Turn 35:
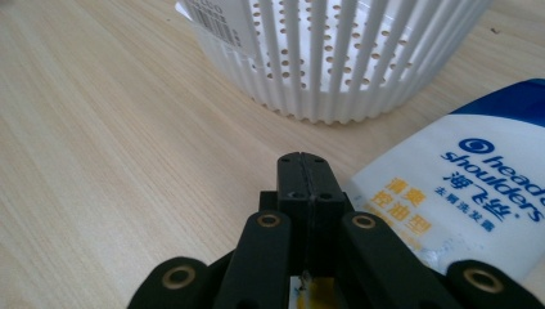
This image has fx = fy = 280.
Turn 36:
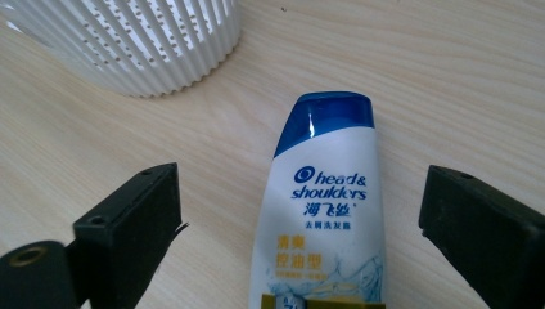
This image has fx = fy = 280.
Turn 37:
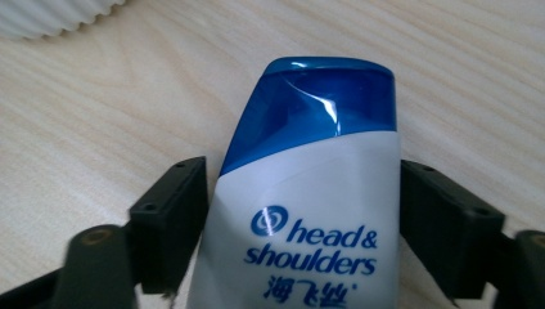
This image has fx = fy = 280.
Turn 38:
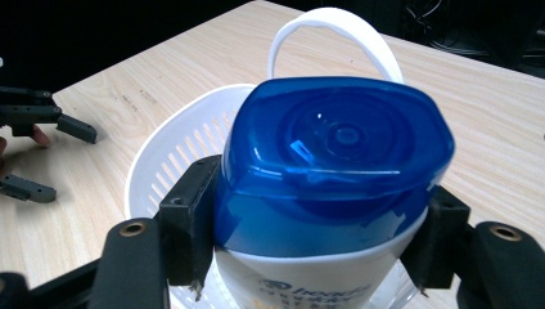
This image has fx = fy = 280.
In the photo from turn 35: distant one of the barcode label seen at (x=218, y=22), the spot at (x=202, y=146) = The spot at (x=202, y=146).
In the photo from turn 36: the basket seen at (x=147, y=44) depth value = 14.5 cm.
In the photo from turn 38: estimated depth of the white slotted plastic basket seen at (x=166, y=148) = 17.6 cm.
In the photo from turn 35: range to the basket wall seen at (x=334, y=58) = 9.6 cm.
